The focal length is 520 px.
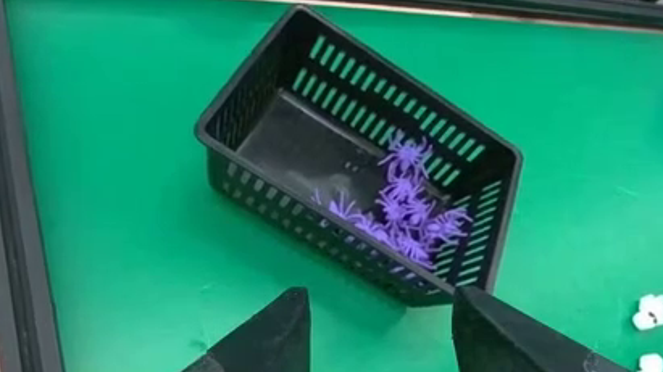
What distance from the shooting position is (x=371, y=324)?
0.264 m

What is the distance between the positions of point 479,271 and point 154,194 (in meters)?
0.162

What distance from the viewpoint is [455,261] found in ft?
0.905

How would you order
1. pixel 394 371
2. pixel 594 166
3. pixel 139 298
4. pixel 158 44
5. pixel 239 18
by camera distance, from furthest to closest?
pixel 594 166
pixel 239 18
pixel 158 44
pixel 394 371
pixel 139 298

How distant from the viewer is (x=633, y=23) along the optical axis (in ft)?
1.926

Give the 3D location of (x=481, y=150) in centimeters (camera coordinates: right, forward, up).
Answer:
(8.7, 30.5, 2.0)

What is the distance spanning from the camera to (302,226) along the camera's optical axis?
25.3cm

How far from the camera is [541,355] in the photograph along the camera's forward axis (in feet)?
0.237

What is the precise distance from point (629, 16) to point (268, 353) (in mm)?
640

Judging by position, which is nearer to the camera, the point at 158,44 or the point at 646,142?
the point at 158,44

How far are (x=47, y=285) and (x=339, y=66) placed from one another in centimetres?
18.0

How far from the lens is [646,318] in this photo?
35.3cm

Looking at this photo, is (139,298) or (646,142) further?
(646,142)

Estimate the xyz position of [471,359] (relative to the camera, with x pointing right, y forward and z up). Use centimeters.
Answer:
(2.5, 9.3, -3.2)

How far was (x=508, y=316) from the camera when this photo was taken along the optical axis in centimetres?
8.8

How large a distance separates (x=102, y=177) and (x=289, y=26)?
121mm

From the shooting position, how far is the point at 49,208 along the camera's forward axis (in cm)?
22.5

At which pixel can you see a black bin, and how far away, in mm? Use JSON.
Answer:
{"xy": [362, 169], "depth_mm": 311}
